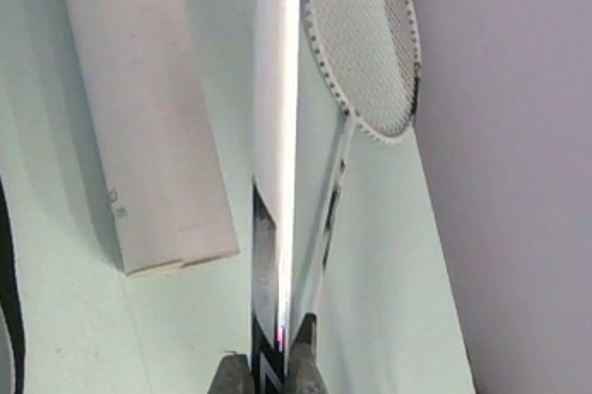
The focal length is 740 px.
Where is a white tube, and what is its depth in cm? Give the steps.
Position in the image: (129, 53)
Endpoints: (83, 76), (193, 52)
Span in pixels = √((193 − 83)² + (76 − 52)²) = 113 px
Real span ≈ 6.1 cm
Depth = focal length × real span / span in pixels = 740 × 6.1 / 113 = 39.9 cm
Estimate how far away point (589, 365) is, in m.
0.776
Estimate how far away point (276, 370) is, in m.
0.125
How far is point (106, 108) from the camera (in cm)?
39.5
